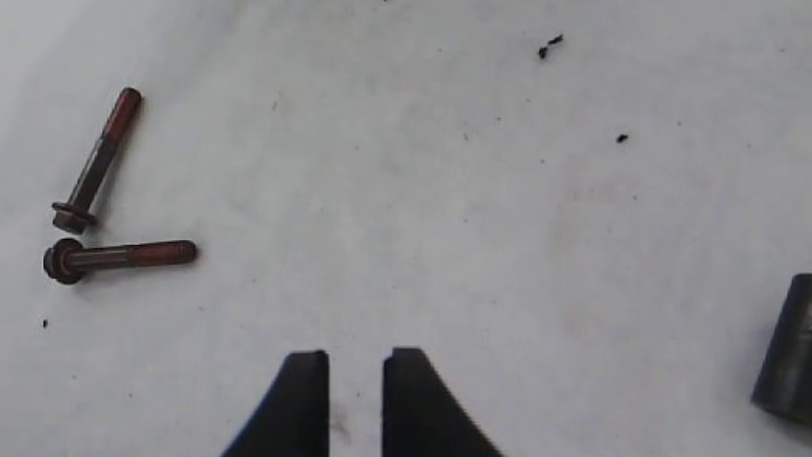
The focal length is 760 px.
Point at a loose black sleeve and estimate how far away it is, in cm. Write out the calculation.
Location: (797, 352)
Opposite edges: (794, 274), (794, 423)
Size in pixels = 423 − 274 = 149 px
True size ≈ 3.5 cm
Depth = focal length × true size / size in pixels = 760 × 3.5 / 149 = 17.9 cm
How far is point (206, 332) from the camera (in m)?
0.289
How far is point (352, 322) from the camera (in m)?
0.259
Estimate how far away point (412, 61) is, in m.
0.287
